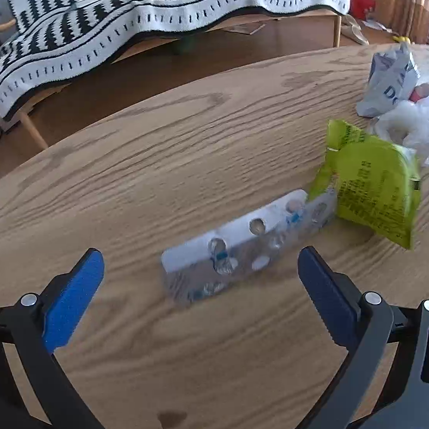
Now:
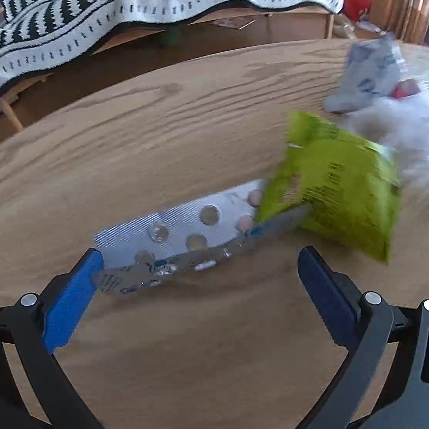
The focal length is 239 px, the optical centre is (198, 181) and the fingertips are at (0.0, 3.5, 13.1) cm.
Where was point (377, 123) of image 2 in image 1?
[399, 125]
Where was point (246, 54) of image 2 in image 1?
[278, 65]
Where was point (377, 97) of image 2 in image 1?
[398, 102]
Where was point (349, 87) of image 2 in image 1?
[375, 94]
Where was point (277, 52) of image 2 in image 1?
[305, 62]
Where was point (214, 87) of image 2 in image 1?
[260, 97]
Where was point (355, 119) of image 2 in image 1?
[380, 122]
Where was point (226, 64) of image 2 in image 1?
[262, 75]
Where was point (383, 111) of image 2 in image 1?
[403, 114]
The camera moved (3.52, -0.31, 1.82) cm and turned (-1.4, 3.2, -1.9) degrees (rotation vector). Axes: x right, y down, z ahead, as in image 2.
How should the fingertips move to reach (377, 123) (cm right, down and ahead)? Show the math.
Match in image 1: (399, 125)
Lens distortion: too large to triangulate
Estimated depth: about 14.2 cm
Right of the camera: about 13.8 cm
Down from the camera: about -4.5 cm
From the fingertips = (right, down, depth) - fingertips = (13.8, -4.5, 14.2) - (0.0, 3.5, 13.1) = (13.8, -8.0, 1.1) cm
Is that point where the fingertips would close? no
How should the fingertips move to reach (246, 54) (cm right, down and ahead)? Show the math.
Match in image 1: (278, 65)
Lens distortion: too large to triangulate
Estimated depth: about 23.8 cm
Right of the camera: about 5.5 cm
Down from the camera: about -14.3 cm
From the fingertips = (right, down, depth) - fingertips = (5.5, -14.3, 23.8) - (0.0, 3.5, 13.1) = (5.5, -17.8, 10.7) cm
Is that point where the fingertips would close? no
